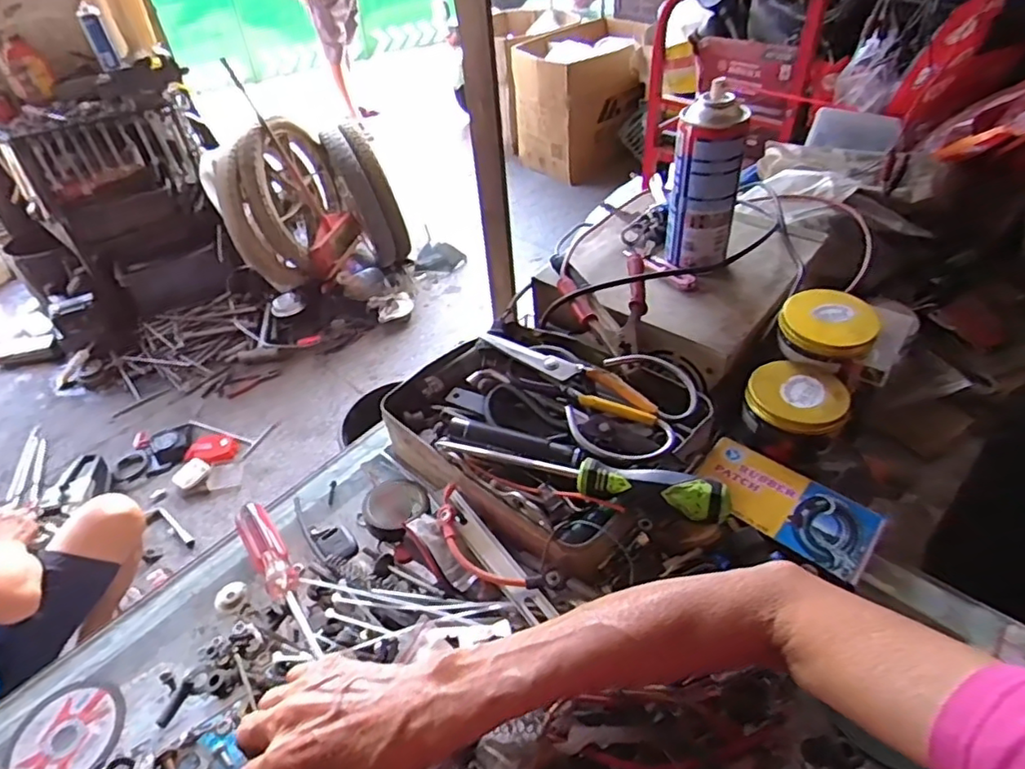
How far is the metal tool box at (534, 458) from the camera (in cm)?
54.0
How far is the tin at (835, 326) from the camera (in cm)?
57.5
